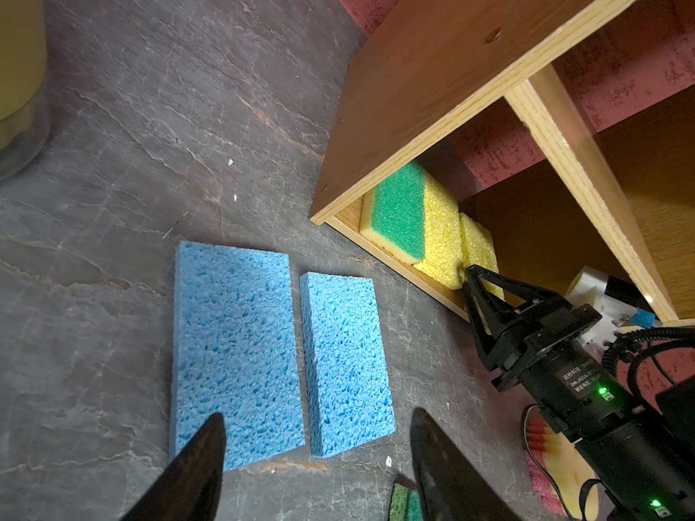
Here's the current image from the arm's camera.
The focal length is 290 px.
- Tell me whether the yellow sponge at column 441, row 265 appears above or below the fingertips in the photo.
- In the photo, the yellow sponge at column 441, row 265 is above the fingertips.
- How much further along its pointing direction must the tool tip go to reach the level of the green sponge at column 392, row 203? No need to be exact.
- Close to 8in.
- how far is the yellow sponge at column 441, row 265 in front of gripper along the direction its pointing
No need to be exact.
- Approx. 8in.
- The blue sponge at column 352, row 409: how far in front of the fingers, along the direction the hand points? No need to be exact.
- Around 3in to go.
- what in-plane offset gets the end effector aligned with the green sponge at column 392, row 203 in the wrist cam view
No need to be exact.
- Approximately 3in right and 0in up.
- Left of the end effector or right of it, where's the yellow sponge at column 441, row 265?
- Right.
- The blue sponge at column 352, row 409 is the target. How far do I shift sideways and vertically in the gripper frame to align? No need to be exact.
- Move the gripper 1in right and 4in down.
